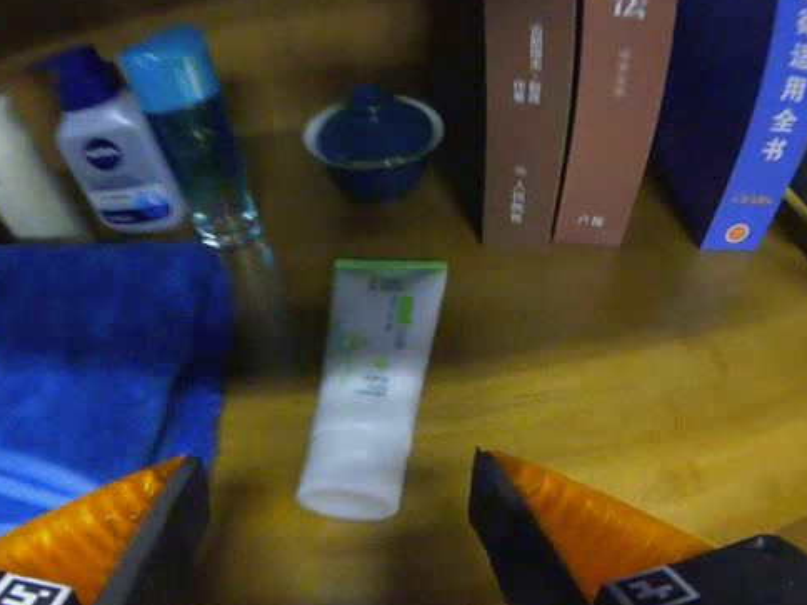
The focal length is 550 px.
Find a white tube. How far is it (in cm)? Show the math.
Pixel: (370, 389)
Edge pixels: (322, 379), (421, 395)
Apparent span = sqrt((421 - 322)^2 + (395 - 379)^2) = 100 px
Actual span ≈ 4.2 cm
Distance from the camera = focal length * actual span / apparent span = 550 * 4.2 / 100 = 23.1 cm
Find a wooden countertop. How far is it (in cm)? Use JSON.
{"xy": [677, 382], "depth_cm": 20.1}
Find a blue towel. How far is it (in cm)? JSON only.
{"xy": [37, 382], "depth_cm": 17.5}
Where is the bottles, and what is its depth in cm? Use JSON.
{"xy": [110, 147], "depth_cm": 27.4}
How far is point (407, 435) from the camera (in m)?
0.200
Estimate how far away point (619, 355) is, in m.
0.218
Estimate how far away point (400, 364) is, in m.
0.229
